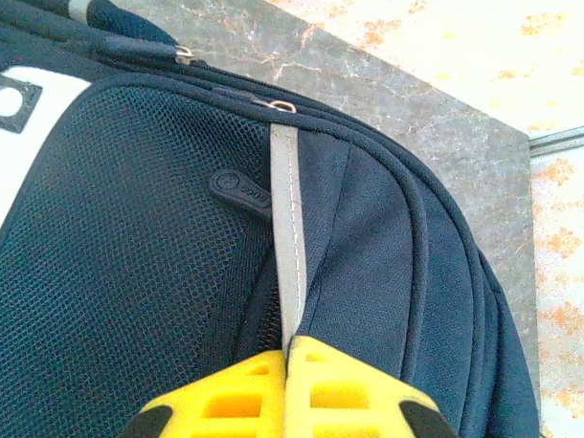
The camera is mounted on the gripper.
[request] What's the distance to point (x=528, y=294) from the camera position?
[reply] 702 millimetres
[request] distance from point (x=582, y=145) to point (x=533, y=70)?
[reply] 270 millimetres
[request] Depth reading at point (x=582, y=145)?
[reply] 721 millimetres
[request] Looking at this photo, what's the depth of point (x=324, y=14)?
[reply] 463 millimetres
